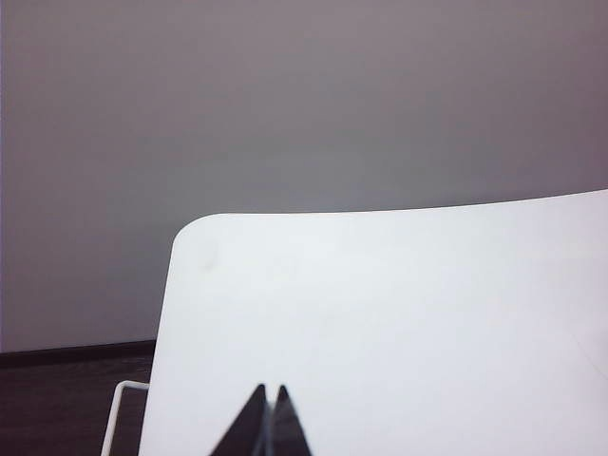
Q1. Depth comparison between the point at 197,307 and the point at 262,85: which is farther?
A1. The point at 262,85.

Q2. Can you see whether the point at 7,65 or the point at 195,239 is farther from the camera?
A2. The point at 7,65.

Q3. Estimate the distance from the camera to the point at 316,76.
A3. 722 millimeters.

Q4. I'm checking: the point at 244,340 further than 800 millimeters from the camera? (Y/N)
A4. N.

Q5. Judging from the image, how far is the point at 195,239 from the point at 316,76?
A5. 405 millimeters.

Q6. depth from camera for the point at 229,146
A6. 783 millimeters.

